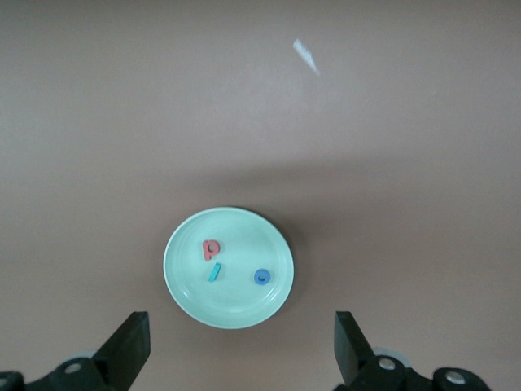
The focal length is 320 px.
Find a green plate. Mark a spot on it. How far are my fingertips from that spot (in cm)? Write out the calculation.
Where the fingertips would meet: pixel (243, 318), depth ~ 16.4 cm
Green plate: pixel (234, 301), depth ~ 50.9 cm
Forward = object depth - fingertip depth = 50.9 - 16.4 = 34.5 cm
Right of the fingertips ~ -3.6 cm
Down from the fingertips ~ 10.4 cm
Distance = sqrt(forward**2 + right**2 + down**2) = sqrt(34.5**2 + (-3.6)**2 + 10.4**2) = 36.2 cm
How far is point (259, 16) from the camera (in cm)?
42.1
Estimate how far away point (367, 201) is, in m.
0.468
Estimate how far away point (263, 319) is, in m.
0.487
